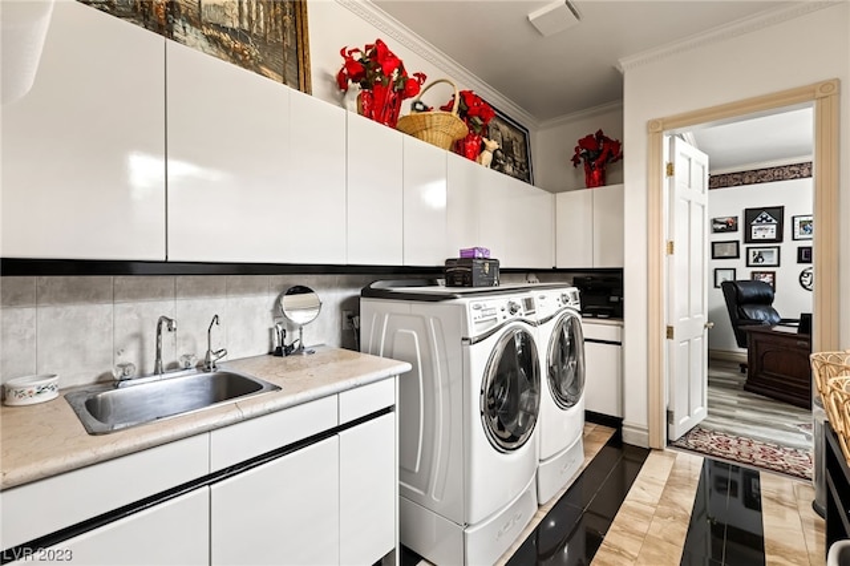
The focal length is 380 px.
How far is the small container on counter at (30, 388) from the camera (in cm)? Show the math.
Endpoints: (2, 393), (58, 387)
Actual span ≈ 16.9 cm
Span in the image = √((58 - 2)² + (393 - 387)²) = 56 px
Depth = focal length × actual span / span in the image = 380 × 16.9 / 56 = 114.7 cm
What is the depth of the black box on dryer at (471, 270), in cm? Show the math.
Endpoints: (444, 272), (500, 272)
Actual span ≈ 31.3 cm
Span in the image = 500 - 444 = 56 px
Depth = focal length × actual span / span in the image = 380 × 31.3 / 56 = 212.4 cm
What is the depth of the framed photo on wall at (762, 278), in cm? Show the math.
Endpoints: (750, 278), (775, 278)
Actual span ≈ 35.6 cm
Span in the image = 775 - 750 = 25 px
Depth = focal length × actual span / span in the image = 380 × 35.6 / 25 = 541.1 cm
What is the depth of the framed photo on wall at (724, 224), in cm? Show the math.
Endpoints: (710, 225), (738, 224)
Actual span ≈ 41.7 cm
Span in the image = √((738 - 710)² + (225 - 224)²) = 28 px
Depth = focal length × actual span / span in the image = 380 × 41.7 / 28 = 565.9 cm
